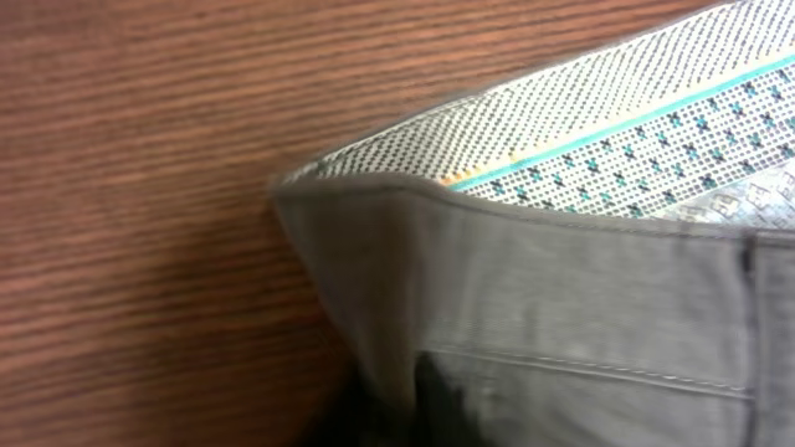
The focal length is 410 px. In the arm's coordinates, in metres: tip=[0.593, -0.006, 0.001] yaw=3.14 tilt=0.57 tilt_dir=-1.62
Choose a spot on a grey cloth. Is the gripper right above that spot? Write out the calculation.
Grey cloth: pixel (603, 324)
Going straight down, the gripper lands at: (394, 365)
Offset right in the image ~ 0.051 m
Offset up in the image ~ 0.010 m
Image right, in the arm's axes = (cos(yaw), sin(yaw)) = (cos(3.14), sin(3.14)) = (-1.000, 0.002)
Image up, in the arm's axes = (-sin(yaw), cos(yaw)) = (-0.002, -1.000)
Move = offset right * image right + offset up * image up = 0.051 * (-1.000, 0.002) + 0.010 * (-0.002, -1.000) = (-0.051, -0.010) m
New position = tip + move = (0.593, -0.006) + (-0.051, -0.010) = (0.542, -0.016) m
Length of the move = sqrt((-0.051)**2 + (-0.010)**2) = 0.052 m
Lined up (within 0.02 m)? 0.052 >= 0.02, so no
